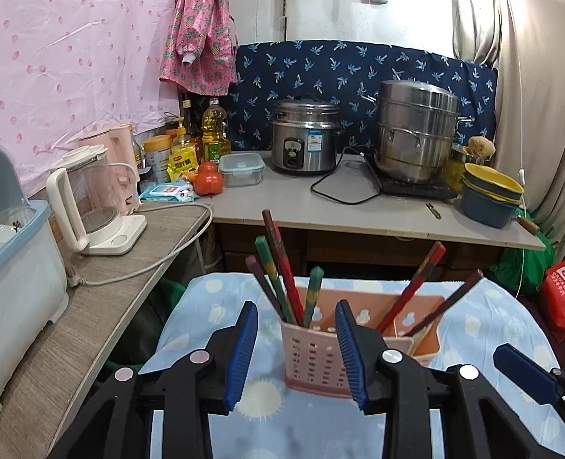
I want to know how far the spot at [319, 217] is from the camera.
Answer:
66.5 centimeters
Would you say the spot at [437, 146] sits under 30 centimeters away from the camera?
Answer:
no
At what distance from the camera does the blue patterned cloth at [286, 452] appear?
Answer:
23.2 centimeters
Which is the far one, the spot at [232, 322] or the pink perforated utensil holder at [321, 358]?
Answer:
the spot at [232, 322]
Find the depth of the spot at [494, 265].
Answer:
73.7 centimeters
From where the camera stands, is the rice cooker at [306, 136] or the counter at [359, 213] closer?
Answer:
the counter
